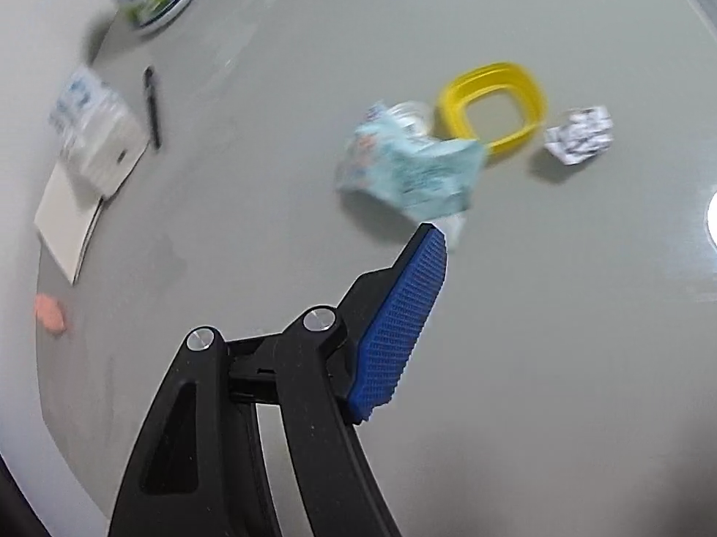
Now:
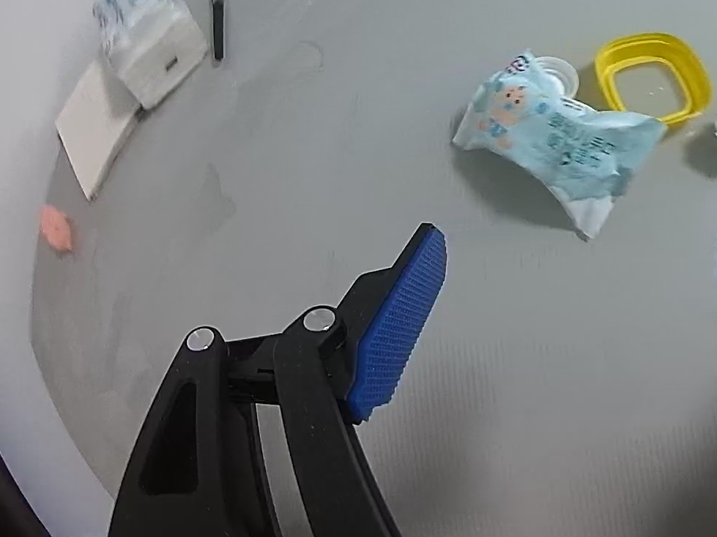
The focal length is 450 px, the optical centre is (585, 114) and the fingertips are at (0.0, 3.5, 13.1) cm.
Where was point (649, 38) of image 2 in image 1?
[490, 69]
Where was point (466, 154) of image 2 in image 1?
[349, 195]
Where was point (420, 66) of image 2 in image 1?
[311, 127]
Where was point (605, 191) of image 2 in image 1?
[452, 209]
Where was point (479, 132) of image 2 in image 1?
[347, 176]
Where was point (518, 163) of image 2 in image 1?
[377, 196]
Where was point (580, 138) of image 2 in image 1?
[420, 168]
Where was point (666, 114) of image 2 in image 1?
[510, 134]
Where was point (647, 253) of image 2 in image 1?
[502, 258]
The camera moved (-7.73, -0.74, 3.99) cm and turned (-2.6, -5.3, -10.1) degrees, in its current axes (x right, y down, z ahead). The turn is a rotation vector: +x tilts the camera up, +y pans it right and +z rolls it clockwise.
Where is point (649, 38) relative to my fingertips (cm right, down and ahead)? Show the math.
Same point in image 1: (490, 69)
Lens distortion: small
Without the rotation = (490, 69) rotated by (2.6, 5.3, 10.1) degrees = (543, 37)
Disparity in x = 543 - 649 = -106 px
Pixels from centre = 543 - 585 = -42 px
Depth = (focal length · move right - pixels from centre · move ahead) / disparity = (450 · (-7.73) - (-42) · 3.99) / (-106) = (-3478.5 - (-167.58)) / (-106) = -3310.92 / (-106) = 31.2 cm
Right of the camera ≈ 4.6 cm
Down from the camera ≈ -5.4 cm
Offset = (right, down, depth) - fingertips = (4.6, -5.4, 31.2) - (0.0, 3.5, 13.1) = (4.6, -8.9, 18.1) cm
Between the fingers? no
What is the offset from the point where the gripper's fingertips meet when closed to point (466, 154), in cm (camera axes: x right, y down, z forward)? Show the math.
Same point in image 1: (349, 195)
Lens distortion: too large to triangulate
Depth ≈ 26.9 cm
Right of the camera ≈ -7.3 cm
Down from the camera ≈ 2.4 cm
Offset = (right, down, depth) - fingertips = (-7.3, 2.4, 26.9) - (0.0, 3.5, 13.1) = (-7.3, -1.1, 13.8) cm
Between the fingers? no
